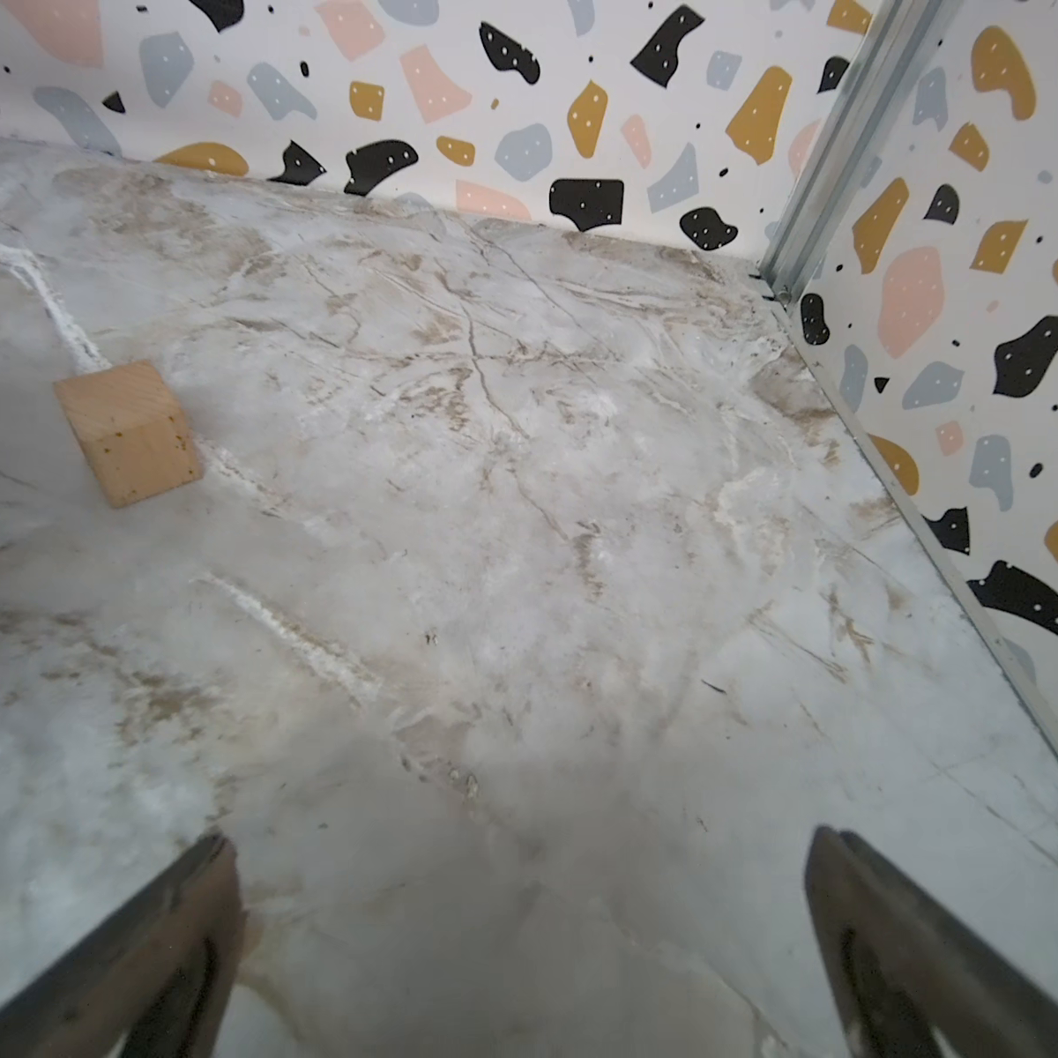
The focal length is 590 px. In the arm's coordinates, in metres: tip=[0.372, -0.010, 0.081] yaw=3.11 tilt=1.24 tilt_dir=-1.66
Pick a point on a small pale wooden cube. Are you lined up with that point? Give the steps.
Small pale wooden cube: at (125, 413)
Where the gripper would land if lowered straight down: (483, 955)
Gap right in the image ≈ -0.127 m
Gap up in the image ≈ 0.123 m
Image right, in the arm's axes = (cos(yaw), sin(yaw)) = (cos(3.11), sin(3.11)) = (-1.000, 0.032)
Image up, in the arm's axes = (-sin(yaw), cos(yaw)) = (-0.032, -1.000)
Move = gap right × image right + gap up × image up = -0.127 × (-1.000, 0.032) + 0.123 × (-0.032, -1.000) = (0.123, -0.127) m
New position = tip + move = (0.372, -0.010) + (0.123, -0.127) = (0.495, -0.137) m
Distance to move = √(0.123² + (-0.127)²) = 0.177 m
Lined up (within 0.02 m)? 0.177 ≥ 0.02, so no
